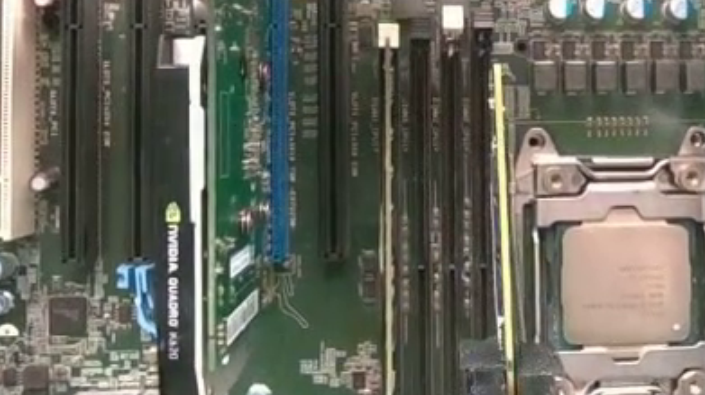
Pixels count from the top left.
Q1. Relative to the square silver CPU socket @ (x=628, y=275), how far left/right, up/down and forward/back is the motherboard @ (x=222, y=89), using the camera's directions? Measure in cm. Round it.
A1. left by 11 cm, up by 6 cm, back by 6 cm

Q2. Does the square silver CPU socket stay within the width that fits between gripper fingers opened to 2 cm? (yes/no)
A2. no

